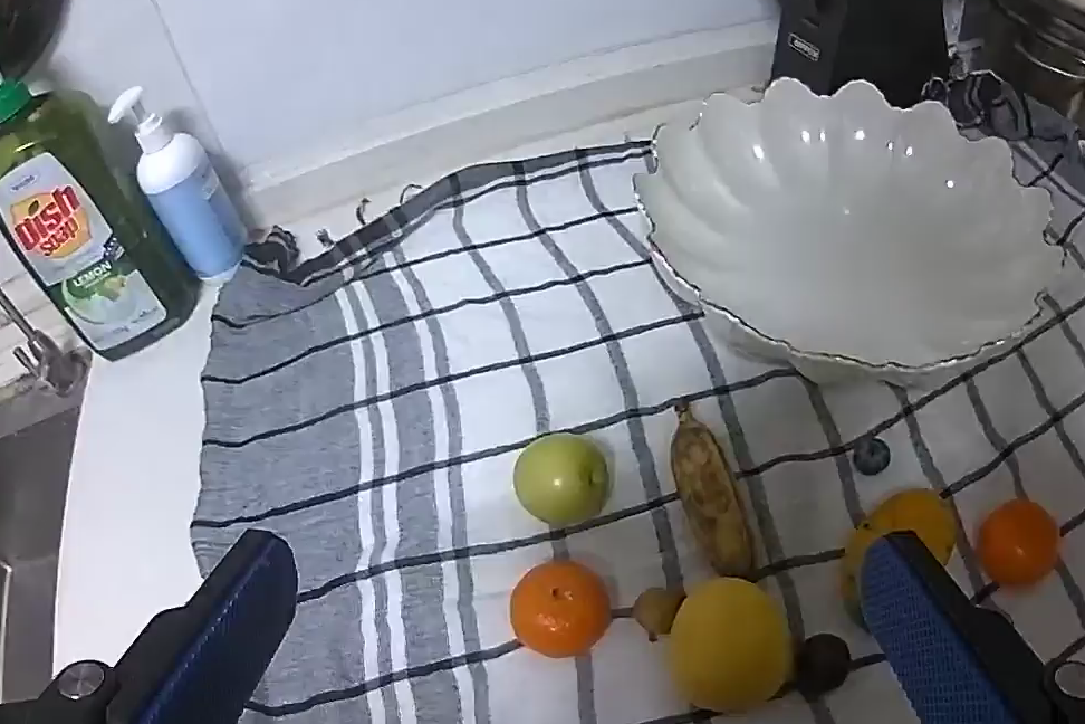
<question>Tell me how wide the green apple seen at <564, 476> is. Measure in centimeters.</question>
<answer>4.9 centimeters</answer>
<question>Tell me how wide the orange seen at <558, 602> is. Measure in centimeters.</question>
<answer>4.6 centimeters</answer>
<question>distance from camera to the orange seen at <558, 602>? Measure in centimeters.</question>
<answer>29.5 centimeters</answer>
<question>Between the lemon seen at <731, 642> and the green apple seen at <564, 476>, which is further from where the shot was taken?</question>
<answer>The green apple</answer>
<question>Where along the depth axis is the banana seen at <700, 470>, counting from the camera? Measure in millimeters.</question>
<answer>344 millimeters</answer>
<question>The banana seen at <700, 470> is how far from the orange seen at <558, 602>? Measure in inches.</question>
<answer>4.0 inches</answer>
